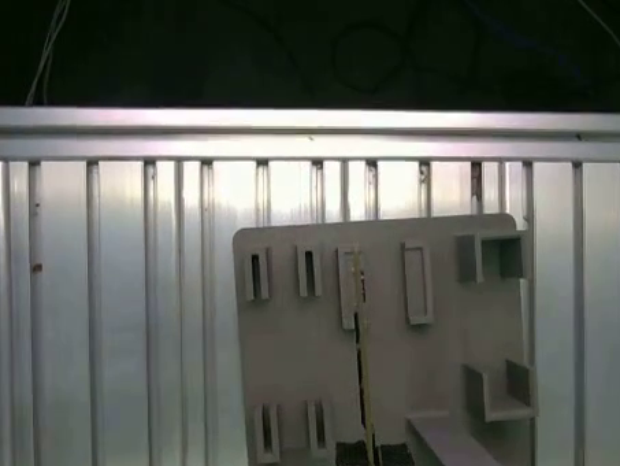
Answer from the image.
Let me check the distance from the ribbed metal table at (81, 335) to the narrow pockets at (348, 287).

19 cm.

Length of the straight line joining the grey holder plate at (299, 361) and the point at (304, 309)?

4 cm.

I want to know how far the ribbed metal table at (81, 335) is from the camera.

39 cm.

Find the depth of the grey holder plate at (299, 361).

38 cm.

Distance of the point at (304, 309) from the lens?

39 cm.

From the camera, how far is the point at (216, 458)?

39 cm.

